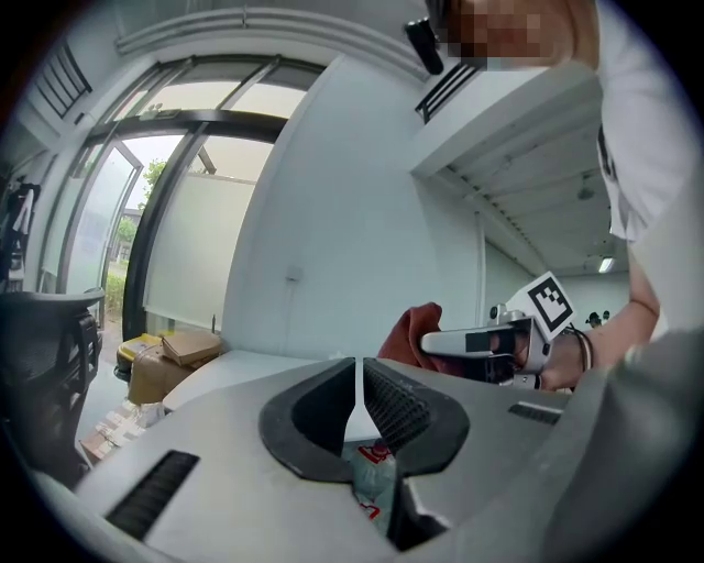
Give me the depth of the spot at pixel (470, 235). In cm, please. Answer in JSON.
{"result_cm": 169}
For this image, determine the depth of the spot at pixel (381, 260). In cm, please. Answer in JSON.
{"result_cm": 117}
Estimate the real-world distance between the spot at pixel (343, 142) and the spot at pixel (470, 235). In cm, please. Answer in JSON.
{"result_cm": 166}
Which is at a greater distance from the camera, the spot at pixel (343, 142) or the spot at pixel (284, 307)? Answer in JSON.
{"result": "spot at pixel (343, 142)"}
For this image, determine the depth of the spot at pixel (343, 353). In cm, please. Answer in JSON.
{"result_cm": 100}
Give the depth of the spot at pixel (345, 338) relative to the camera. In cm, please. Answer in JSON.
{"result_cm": 102}
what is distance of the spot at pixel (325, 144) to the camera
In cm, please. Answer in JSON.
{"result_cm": 109}
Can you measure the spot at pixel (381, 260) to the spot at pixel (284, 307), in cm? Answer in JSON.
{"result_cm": 72}
